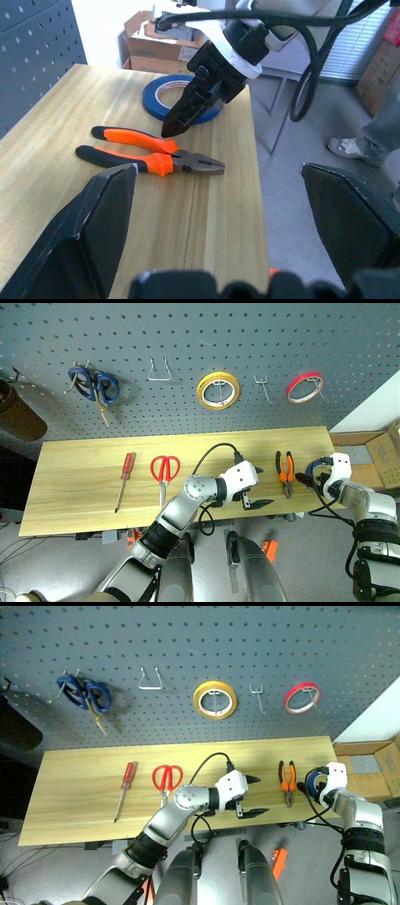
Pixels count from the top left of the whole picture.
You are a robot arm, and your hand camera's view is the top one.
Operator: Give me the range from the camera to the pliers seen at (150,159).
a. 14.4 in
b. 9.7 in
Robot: b. 9.7 in
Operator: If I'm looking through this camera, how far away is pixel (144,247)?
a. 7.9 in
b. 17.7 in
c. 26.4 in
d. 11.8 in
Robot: a. 7.9 in
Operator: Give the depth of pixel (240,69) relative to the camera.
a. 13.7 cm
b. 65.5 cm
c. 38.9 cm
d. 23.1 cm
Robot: d. 23.1 cm
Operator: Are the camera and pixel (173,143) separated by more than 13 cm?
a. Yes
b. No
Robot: a. Yes
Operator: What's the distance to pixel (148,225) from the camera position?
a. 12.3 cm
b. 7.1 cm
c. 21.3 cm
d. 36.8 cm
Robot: c. 21.3 cm
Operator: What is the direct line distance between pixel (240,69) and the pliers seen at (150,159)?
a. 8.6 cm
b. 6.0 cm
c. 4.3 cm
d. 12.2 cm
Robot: d. 12.2 cm
